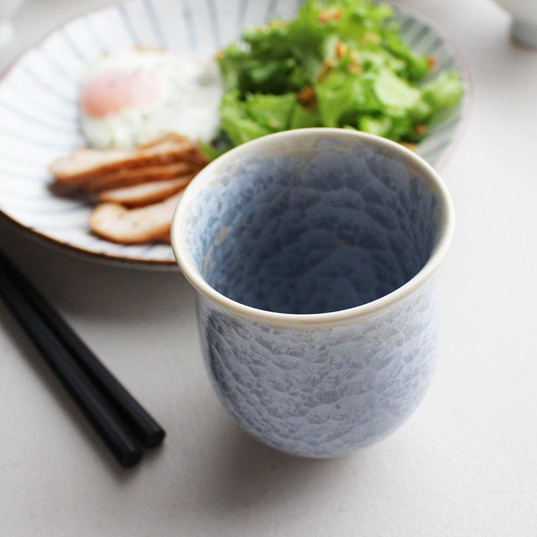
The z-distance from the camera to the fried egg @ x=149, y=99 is 51 centimeters.
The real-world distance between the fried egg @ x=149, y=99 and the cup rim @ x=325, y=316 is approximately 29 centimeters.
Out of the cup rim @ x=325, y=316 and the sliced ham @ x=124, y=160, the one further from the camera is the sliced ham.
